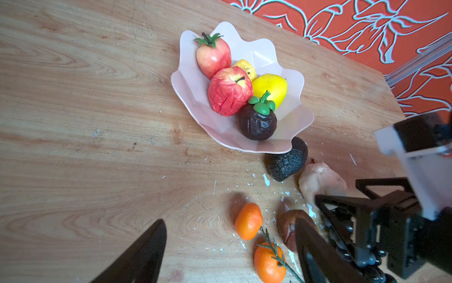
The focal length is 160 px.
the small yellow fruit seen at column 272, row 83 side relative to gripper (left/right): Right
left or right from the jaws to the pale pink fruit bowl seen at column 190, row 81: Left
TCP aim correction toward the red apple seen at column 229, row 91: Right: 0 cm, then up: 4 cm
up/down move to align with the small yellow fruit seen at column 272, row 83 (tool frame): Up: 4 cm
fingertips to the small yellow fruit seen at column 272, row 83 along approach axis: 22 cm
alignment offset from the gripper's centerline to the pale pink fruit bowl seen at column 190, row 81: Left: 6 cm, then up: 5 cm
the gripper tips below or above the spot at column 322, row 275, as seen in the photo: Above
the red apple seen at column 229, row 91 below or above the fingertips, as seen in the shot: Above
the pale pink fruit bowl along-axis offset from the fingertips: 20 cm
